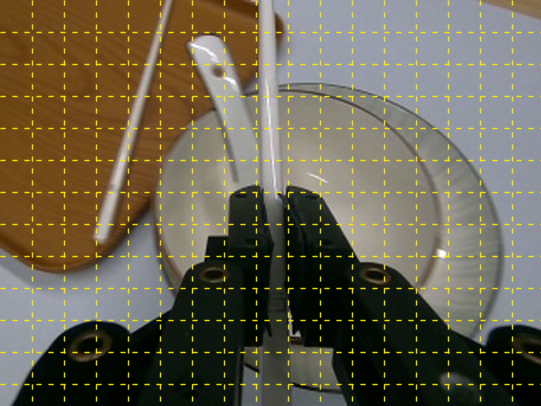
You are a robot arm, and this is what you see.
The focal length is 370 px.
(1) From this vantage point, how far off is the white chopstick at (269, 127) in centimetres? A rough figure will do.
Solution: 12
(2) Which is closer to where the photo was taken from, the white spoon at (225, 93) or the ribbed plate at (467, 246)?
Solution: white spoon
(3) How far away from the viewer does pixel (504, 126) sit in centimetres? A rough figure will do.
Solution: 28
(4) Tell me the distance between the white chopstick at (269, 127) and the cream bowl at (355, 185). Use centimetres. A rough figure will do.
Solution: 9
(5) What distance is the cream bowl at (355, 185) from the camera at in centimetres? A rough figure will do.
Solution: 19
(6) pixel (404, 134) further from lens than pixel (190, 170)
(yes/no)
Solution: Yes.
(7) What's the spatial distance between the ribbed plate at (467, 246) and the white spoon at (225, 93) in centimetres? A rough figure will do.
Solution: 14
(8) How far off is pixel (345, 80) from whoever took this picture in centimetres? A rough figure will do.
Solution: 29
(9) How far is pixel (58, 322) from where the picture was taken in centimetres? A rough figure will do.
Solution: 18
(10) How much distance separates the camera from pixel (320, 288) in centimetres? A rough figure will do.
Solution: 8
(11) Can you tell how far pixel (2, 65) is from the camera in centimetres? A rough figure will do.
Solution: 27
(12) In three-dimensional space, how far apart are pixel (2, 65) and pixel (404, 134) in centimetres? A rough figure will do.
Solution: 30
